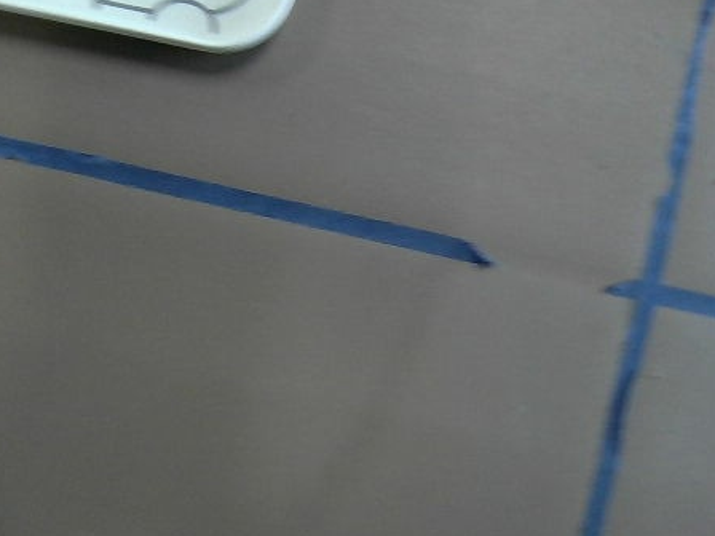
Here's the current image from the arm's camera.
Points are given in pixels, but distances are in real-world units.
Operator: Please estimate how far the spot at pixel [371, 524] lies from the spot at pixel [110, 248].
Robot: 6.8 inches.
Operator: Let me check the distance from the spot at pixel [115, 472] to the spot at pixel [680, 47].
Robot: 12.9 inches.
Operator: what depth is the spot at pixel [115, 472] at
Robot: 12.7 inches.
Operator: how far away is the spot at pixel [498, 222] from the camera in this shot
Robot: 13.6 inches.
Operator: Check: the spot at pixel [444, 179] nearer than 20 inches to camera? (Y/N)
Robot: Y.
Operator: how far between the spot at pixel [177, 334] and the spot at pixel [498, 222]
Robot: 6.1 inches.
